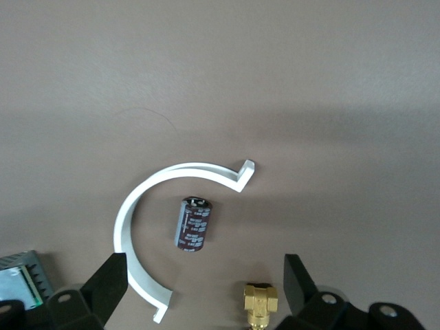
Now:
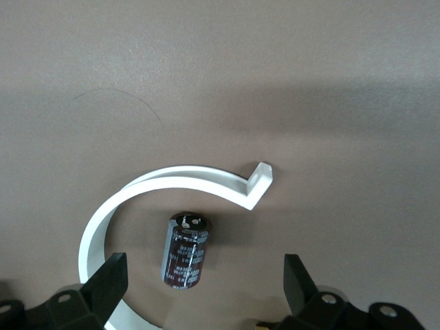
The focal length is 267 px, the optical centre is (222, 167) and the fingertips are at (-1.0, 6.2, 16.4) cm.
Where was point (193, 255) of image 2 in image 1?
[199, 226]
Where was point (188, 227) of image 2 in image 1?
[195, 206]
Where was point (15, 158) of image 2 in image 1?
[67, 158]
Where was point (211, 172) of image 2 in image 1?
[212, 167]
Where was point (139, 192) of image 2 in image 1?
[159, 180]
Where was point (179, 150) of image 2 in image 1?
[189, 151]
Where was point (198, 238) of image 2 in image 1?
[203, 213]
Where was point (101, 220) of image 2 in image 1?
[131, 203]
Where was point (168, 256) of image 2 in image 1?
[180, 227]
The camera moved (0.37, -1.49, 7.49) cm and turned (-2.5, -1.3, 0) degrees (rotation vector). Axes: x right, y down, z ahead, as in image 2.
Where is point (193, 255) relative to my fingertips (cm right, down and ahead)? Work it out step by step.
Match in image 1: (199, 226)
Lens distortion: small
Without the rotation = (199, 226) rotated by (2.5, 1.3, 0) degrees = (205, 214)
Disparity in y = 214 − 255 = -41 px
Pixels from centre = 214 − 167 = 47 px
Depth = (focal length × move down − pixels from centre × move ahead) / disparity = (267 × (-1.49) − 47 × 7.49) / (-41) = (-397.83 − 352.03) / (-41) = -749.86 / (-41) = 18.3 cm
Right of the camera = (x − centre x) × depth / focal length = (193 − 222) × 18.3 / 267 = -2.0 cm
Down from the camera = (y − centre y) × depth / focal length = (255 − 167) × 18.3 / 267 = 6.0 cm
From the fingertips = (right, down, depth) − fingertips = (-2.0, 6.0, 18.3) − (-1.0, 6.2, 16.4) = (-1.0, -0.2, 1.9) cm
Between the fingers? no
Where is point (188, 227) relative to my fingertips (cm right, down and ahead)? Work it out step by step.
Match in image 1: (195, 206)
Lens distortion: small
Without the rotation = (195, 206) rotated by (2.5, 1.3, 0) degrees = (201, 194)
Disparity in y = 194 − 227 = -33 px
Pixels from centre = 194 − 167 = 27 px
Depth = (focal length × move down − pixels from centre × move ahead) / disparity = (267 × (-1.49) − 27 × 7.49) / (-33) = (-397.83 − 202.23) / (-33) = -600.06 / (-33) = 18.2 cm
Right of the camera = (x − centre x) × depth / focal length = (188 − 222) × 18.2 / 267 = -2.3 cm
Down from the camera = (y − centre y) × depth / focal length = (227 − 167) × 18.2 / 267 = 4.1 cm
From the fingertips = (right, down, depth) − fingertips = (-2.3, 4.1, 18.2) − (-1.0, 6.2, 16.4) = (-1.3, -2.1, 1.8) cm
Between the fingers? no
